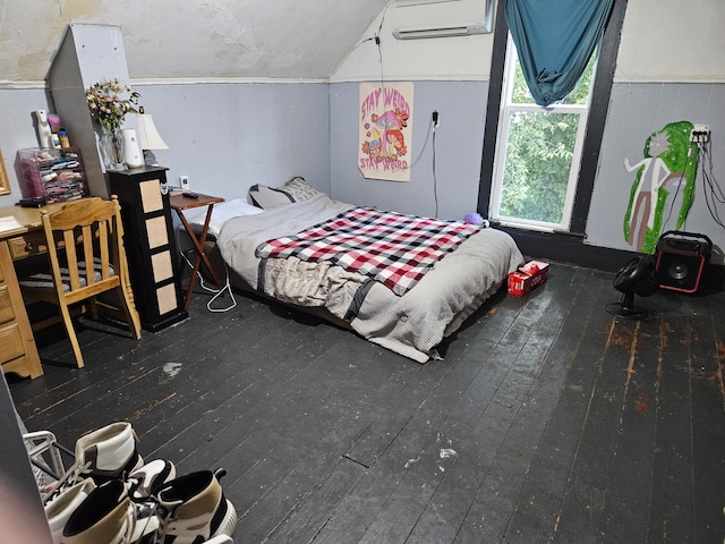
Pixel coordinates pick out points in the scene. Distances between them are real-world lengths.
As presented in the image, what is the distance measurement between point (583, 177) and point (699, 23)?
1196 mm

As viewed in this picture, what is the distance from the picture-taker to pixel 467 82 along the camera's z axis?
405 cm

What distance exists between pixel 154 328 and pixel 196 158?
4.78ft

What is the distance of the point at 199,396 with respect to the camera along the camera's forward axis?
7.46 feet

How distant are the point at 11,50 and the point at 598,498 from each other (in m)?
3.32

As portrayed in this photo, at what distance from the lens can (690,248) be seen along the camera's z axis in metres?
3.35

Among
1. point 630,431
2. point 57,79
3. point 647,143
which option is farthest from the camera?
point 647,143

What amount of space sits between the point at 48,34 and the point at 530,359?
3050 millimetres

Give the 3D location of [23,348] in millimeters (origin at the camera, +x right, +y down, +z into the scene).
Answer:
(-1647, 371, 2316)

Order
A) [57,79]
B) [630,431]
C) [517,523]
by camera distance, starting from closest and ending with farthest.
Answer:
1. [517,523]
2. [630,431]
3. [57,79]

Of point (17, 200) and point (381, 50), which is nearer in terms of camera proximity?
point (17, 200)

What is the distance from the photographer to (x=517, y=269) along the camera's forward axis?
352cm

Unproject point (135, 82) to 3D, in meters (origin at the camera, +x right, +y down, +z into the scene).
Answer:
(-1.49, -1.24, 3.13)

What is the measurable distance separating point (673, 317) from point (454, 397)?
5.89ft

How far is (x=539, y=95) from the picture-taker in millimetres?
3746

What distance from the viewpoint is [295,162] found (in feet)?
15.1

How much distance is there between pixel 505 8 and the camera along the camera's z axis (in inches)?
147

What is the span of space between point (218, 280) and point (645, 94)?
3.36m

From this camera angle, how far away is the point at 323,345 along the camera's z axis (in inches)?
108

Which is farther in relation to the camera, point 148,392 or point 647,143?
point 647,143

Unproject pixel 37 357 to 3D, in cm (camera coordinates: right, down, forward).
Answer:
(-162, 43, 239)

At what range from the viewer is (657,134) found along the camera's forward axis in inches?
137

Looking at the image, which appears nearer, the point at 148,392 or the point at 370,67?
the point at 148,392
